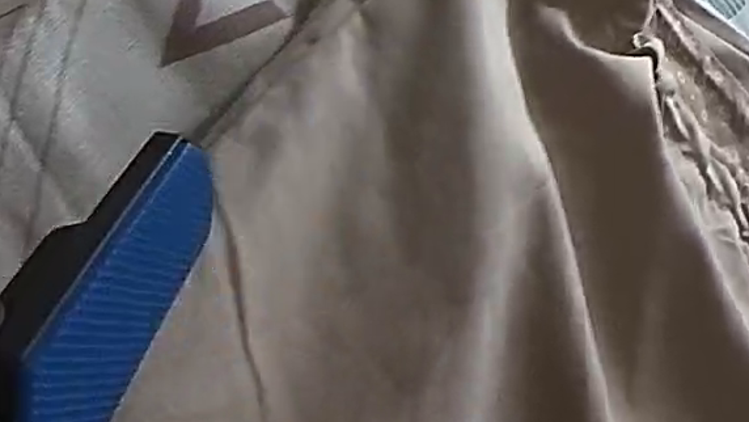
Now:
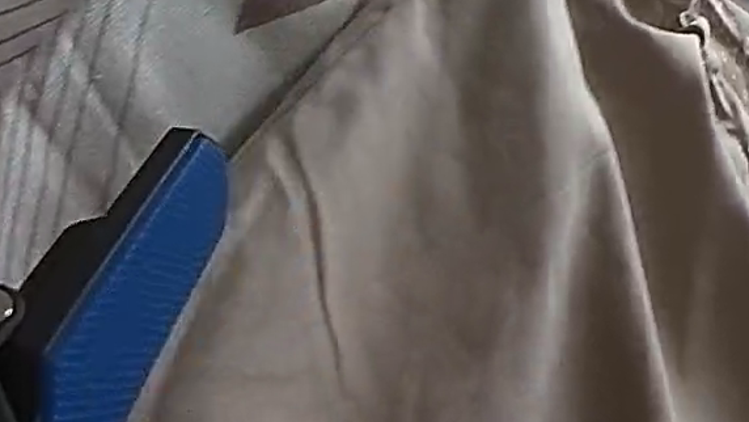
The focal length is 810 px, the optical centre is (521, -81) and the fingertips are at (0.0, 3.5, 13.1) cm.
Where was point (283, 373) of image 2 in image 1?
[204, 412]
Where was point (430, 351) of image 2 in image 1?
[356, 389]
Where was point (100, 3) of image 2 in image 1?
[20, 39]
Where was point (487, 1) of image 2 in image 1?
[418, 32]
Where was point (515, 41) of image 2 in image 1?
[448, 71]
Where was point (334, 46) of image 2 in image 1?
[259, 80]
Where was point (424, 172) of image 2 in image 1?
[350, 205]
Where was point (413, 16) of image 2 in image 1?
[339, 48]
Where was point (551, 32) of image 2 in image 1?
[487, 60]
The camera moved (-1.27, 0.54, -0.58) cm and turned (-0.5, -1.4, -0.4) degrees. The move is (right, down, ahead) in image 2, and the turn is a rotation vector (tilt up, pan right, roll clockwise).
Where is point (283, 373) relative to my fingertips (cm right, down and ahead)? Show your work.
Match in image 1: (204, 412)
Lens distortion: too large to triangulate
Depth by eye ~ 14.2 cm
Right of the camera ~ -4.9 cm
Down from the camera ~ 9.3 cm
Offset = (right, down, depth) - fingertips = (-4.9, 9.3, 14.2) - (0.0, 3.5, 13.1) = (-4.9, 5.8, 1.1) cm
If I closed now, would that point be between the fingertips? no
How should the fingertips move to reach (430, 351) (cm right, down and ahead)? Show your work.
Match in image 1: (356, 389)
Lens distortion: too large to triangulate
Depth by eye ~ 16.3 cm
Right of the camera ~ -2.1 cm
Down from the camera ~ 9.7 cm
Offset = (right, down, depth) - fingertips = (-2.1, 9.7, 16.3) - (0.0, 3.5, 13.1) = (-2.1, 6.2, 3.2) cm
If I closed now, would that point be between the fingertips? no
